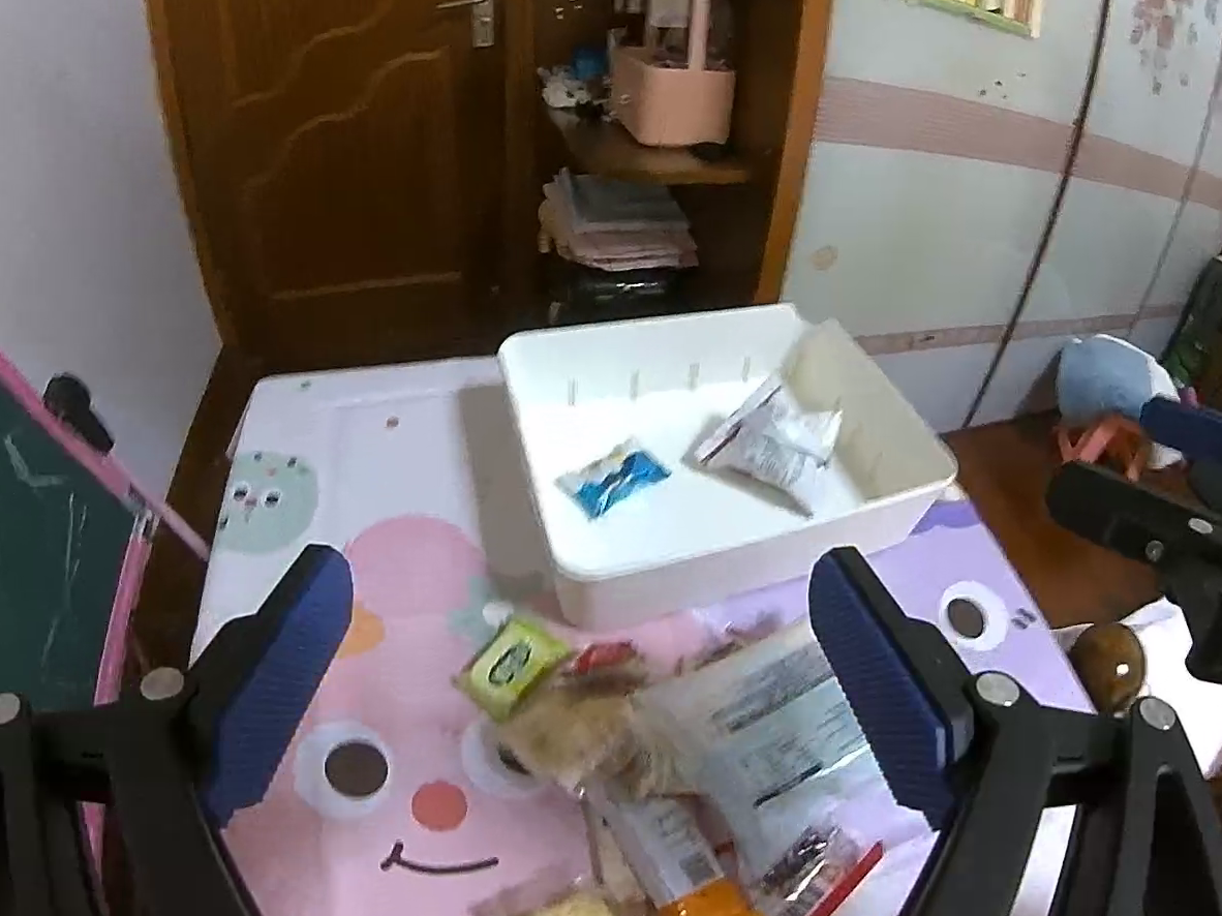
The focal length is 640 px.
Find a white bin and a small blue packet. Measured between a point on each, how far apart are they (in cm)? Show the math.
White bin: pixel (784, 561), depth ≈ 41.7 cm
Small blue packet: pixel (610, 483), depth ≈ 49.8 cm
Offset in the image plane ≈ 12.7 cm
Depth offset = 49.8 − 41.7 = 8.1 cm
Total distance = √(offset in the image plane² + depth offset²) = √(12.7² + 8.1²) = 15.1 cm
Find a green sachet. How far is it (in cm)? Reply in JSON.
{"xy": [511, 661], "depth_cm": 38.1}
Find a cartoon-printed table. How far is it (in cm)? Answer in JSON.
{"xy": [369, 850], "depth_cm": 28.6}
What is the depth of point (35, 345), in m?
0.76
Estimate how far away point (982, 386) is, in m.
1.46
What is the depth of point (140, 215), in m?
1.14
